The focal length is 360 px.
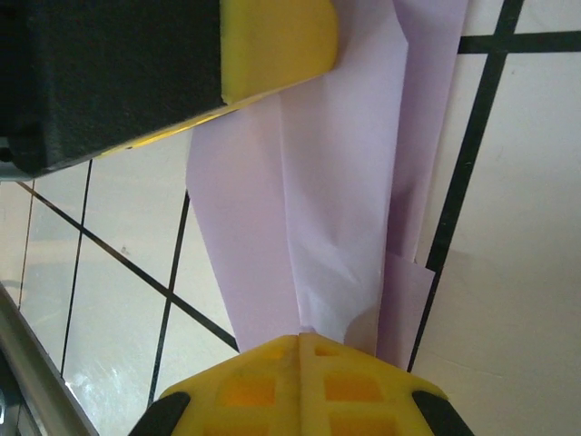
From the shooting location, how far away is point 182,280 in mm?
147

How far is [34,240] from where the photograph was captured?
27.1 cm

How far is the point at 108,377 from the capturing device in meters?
0.19

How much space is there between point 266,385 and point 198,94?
0.06 m

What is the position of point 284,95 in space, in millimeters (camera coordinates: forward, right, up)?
(110, -2, 39)

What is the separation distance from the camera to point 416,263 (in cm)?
8.7

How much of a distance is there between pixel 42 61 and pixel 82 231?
17.5 centimetres

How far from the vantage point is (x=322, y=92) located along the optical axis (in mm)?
99

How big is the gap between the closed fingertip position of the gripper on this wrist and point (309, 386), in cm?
2.8

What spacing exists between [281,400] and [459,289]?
4.7 centimetres

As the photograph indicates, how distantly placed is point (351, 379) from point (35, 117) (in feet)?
0.26

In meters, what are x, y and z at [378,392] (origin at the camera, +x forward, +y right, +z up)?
(0.066, 0.016, -0.032)

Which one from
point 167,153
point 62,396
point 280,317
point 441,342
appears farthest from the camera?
point 62,396

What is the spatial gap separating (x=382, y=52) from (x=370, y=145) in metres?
0.02

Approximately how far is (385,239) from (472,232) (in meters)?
0.02

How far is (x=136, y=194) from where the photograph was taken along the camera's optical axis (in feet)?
0.57

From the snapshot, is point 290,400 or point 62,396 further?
point 62,396

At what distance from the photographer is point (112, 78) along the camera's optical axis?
0.06 m

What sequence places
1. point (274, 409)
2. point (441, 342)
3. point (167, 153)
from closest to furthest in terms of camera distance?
point (274, 409), point (441, 342), point (167, 153)

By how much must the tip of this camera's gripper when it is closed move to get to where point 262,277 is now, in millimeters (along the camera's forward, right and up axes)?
(26, -11, 16)

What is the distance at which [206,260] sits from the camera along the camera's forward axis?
0.14 metres

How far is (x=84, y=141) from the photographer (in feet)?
0.22

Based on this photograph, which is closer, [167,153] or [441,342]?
[441,342]

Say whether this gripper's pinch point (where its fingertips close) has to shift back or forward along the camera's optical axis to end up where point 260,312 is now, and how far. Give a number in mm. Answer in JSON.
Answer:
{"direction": "forward", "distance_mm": 26}

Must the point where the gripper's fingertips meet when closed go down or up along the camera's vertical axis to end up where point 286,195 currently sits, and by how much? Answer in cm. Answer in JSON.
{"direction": "up", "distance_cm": 4.2}

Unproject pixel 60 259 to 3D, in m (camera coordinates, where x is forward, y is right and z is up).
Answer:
(0.236, -0.152, -0.025)

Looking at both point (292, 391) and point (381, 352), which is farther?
point (381, 352)
